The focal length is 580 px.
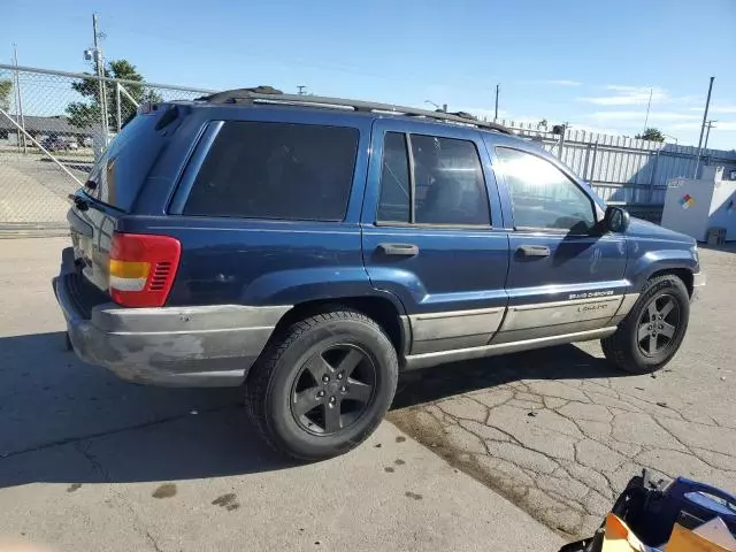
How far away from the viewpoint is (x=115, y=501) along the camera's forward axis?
279 centimetres

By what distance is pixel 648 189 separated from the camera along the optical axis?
61.3 ft

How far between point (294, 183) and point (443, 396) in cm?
200

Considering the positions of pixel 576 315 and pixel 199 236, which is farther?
pixel 576 315

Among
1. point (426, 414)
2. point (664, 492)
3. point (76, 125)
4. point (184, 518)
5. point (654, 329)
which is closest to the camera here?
point (664, 492)

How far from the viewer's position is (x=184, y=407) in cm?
381

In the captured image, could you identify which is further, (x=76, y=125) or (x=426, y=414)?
(x=76, y=125)

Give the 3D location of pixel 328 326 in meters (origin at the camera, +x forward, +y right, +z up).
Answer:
(3.05, -0.21, -0.26)

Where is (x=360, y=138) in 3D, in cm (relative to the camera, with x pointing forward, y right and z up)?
(324, -4, 77)

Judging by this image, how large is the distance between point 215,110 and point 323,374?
4.85ft

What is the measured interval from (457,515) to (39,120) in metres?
10.1

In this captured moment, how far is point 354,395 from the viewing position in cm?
328

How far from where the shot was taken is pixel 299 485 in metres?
2.99

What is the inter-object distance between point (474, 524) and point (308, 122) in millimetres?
2182

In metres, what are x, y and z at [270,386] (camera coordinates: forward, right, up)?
(2.97, -0.50, -0.57)

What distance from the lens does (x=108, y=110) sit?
9930 millimetres

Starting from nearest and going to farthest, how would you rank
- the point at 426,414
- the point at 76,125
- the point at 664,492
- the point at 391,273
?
the point at 664,492, the point at 391,273, the point at 426,414, the point at 76,125

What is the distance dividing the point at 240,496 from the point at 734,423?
3.33 meters

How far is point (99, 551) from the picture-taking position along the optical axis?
2.44 m

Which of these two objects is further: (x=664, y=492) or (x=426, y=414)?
(x=426, y=414)

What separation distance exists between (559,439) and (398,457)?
1056 mm

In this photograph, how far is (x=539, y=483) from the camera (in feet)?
10.2

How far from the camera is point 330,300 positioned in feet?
10.4
